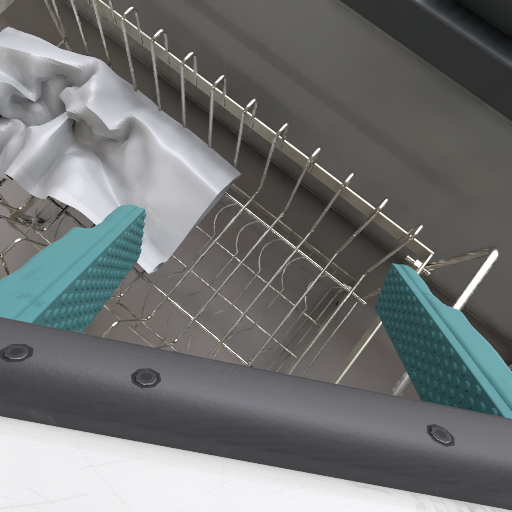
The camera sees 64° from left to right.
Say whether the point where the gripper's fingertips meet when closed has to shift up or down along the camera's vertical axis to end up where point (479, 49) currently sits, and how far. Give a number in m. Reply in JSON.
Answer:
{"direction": "up", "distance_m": 0.133}

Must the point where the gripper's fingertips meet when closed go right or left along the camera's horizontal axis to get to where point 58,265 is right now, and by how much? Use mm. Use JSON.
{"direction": "left", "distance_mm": 59}

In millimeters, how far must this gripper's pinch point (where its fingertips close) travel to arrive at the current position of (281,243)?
438

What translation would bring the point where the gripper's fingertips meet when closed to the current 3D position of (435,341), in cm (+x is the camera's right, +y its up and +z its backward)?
(5.5, -2.6, 5.1)

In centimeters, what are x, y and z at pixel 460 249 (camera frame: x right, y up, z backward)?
(24.0, 0.8, -48.2)

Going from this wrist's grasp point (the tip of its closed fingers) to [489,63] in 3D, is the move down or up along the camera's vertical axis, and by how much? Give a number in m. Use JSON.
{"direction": "up", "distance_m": 0.125}

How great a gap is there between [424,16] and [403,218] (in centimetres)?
27.9

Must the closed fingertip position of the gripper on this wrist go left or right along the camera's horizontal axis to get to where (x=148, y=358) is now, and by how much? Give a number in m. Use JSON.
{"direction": "left", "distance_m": 0.023}

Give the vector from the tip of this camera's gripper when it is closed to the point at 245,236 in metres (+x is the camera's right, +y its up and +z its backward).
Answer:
(-0.020, 0.031, -0.437)

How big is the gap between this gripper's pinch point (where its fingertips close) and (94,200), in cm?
20.3

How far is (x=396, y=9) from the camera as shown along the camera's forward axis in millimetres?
277

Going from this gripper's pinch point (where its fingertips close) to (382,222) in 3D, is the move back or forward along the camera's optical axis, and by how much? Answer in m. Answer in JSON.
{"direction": "forward", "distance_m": 0.133}

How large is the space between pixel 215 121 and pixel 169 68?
0.335 ft

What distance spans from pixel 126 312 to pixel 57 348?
0.556 m

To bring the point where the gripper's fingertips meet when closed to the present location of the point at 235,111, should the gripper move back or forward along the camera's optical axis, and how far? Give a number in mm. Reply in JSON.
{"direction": "forward", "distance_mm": 149}

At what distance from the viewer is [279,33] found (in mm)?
384

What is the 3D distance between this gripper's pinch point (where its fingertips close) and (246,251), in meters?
0.433

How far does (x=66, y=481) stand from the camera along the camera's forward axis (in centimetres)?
4.7

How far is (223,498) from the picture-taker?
5.0 centimetres

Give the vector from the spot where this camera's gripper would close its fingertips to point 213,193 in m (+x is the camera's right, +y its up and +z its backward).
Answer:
(-0.039, 0.054, -0.156)
